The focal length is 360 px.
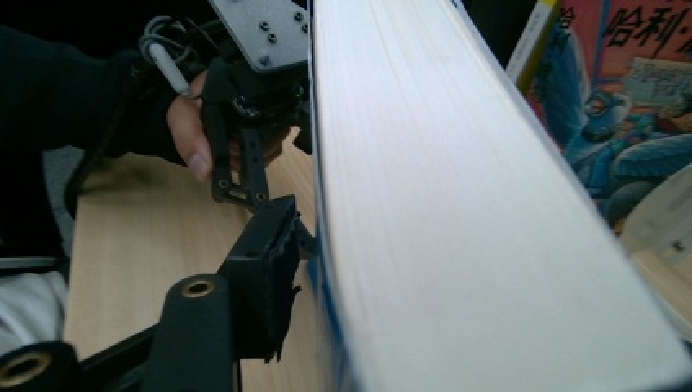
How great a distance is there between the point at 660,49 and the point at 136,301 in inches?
16.27

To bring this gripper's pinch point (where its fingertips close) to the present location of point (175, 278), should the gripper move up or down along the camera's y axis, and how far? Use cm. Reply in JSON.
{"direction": "down", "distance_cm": 6.1}

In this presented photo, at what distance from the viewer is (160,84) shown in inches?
9.99

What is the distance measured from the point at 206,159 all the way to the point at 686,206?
1.289 ft

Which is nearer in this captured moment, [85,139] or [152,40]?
[152,40]

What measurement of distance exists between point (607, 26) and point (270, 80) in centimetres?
21.3

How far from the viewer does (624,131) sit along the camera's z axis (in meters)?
0.270

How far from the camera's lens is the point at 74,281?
27.7cm

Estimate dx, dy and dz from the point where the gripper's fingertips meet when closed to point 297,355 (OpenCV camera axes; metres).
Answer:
(-0.043, 0.109, 0.145)

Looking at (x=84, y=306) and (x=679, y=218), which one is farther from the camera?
(x=679, y=218)

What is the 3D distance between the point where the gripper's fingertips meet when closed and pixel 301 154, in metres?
0.309

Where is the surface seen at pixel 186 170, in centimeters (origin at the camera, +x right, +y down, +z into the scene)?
(-16.7, -2.7, 37.3)

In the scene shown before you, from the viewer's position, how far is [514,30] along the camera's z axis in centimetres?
26.0

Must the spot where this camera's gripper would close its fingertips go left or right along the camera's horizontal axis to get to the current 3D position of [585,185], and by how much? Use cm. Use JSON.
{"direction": "right", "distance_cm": 19.0}

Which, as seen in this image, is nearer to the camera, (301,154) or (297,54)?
(297,54)

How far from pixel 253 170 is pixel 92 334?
0.175 meters

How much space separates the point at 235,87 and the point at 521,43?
0.204 m

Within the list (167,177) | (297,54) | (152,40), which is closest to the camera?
(297,54)

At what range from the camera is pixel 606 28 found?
0.728 ft

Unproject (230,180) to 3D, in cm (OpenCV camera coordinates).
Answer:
(-6.6, -0.9, 20.6)

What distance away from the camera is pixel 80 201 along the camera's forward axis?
33.0 centimetres

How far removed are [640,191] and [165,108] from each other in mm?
398

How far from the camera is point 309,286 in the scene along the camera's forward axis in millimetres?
296

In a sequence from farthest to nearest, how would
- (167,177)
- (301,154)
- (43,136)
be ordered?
(301,154), (167,177), (43,136)

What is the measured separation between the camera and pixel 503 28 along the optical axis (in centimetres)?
26.2

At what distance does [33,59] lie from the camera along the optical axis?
0.272m

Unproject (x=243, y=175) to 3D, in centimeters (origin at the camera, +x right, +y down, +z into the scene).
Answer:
(-6.1, -1.2, 21.5)
